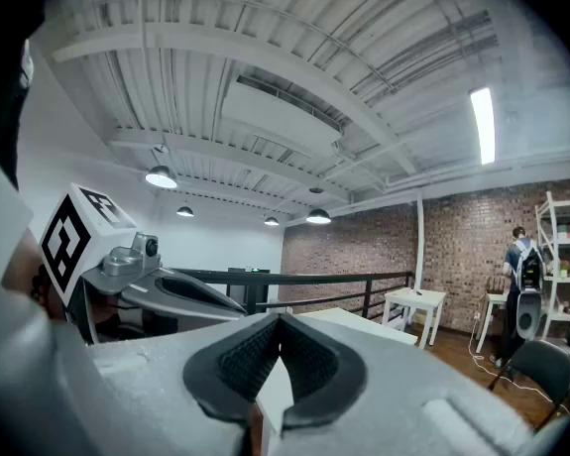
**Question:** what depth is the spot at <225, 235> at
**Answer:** Around 582.7cm.

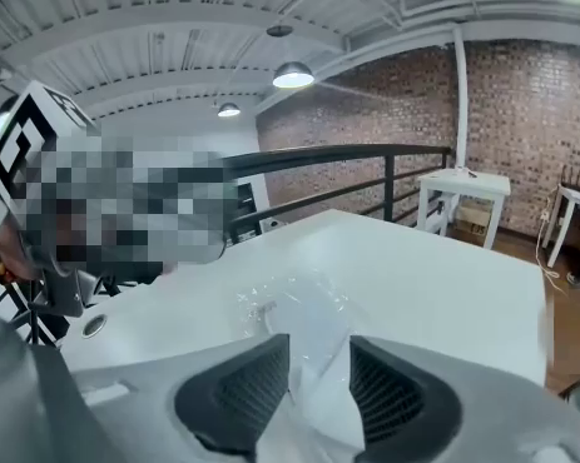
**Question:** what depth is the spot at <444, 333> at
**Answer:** Around 16.5cm.

